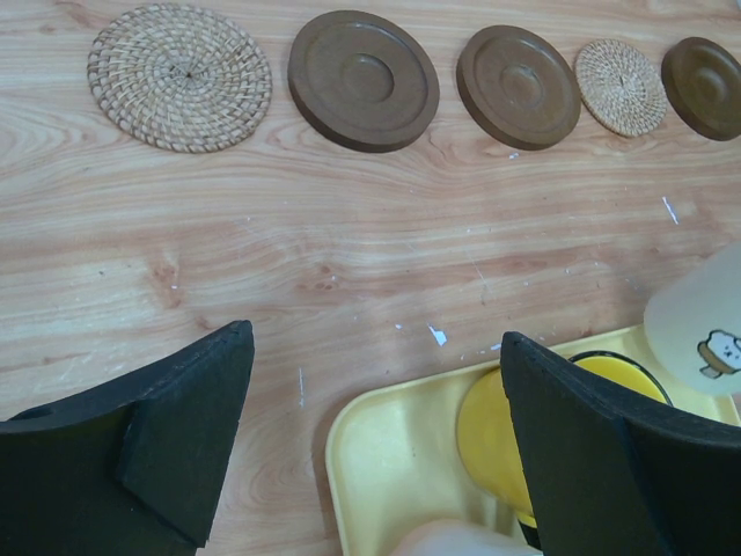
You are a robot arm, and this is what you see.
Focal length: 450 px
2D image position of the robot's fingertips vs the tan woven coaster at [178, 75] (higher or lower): Lower.
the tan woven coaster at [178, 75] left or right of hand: Left.
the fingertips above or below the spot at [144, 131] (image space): Below.
